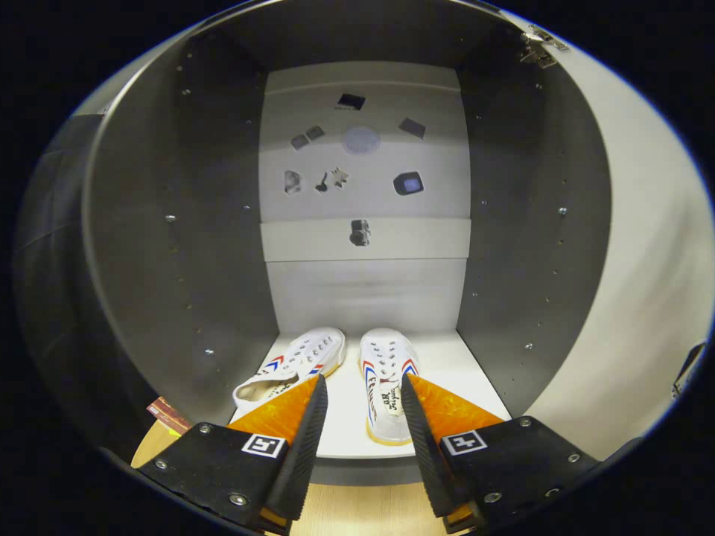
Can you tell me whether the point at (412, 126) or the open shoe cabinet seen at (530, 223) is closer to the camera? Tell me briefly.

The open shoe cabinet seen at (530, 223).

Say which is more distant from the camera: the point at (519, 344) or the pale shelf floor seen at (471, 372). Tell me briefly.

The more distant is the pale shelf floor seen at (471, 372).

Checking: how far is the point at (414, 247) from my camera right now? Round it. Tell me briefly.

I'd say 35 cm.

In this picture, how far from the camera is the point at (411, 315)? Round it. Tell me briefly.

Its depth is about 39 cm.

How far back from the lens is the point at (336, 130)? Round it. Tell me briefly.

Estimated at 32 cm.

Give me the range from the camera to the point at (258, 188). Round it. Tell me briefly.

Around 33 cm.

Need depth of the point at (279, 170) from the camera. Round it. Tell me briefly.

About 33 cm.

